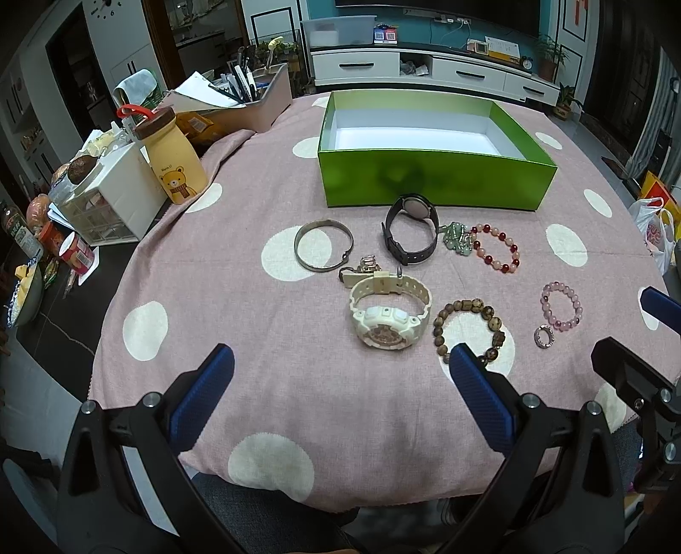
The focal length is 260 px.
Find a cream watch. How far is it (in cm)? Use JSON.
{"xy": [384, 327], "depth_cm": 17.2}
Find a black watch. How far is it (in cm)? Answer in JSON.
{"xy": [417, 206], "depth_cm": 25.4}
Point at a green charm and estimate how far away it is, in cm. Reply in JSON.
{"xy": [457, 237], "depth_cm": 24.5}
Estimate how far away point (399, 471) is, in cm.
14.3
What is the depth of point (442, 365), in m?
0.18
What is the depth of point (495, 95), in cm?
143.8
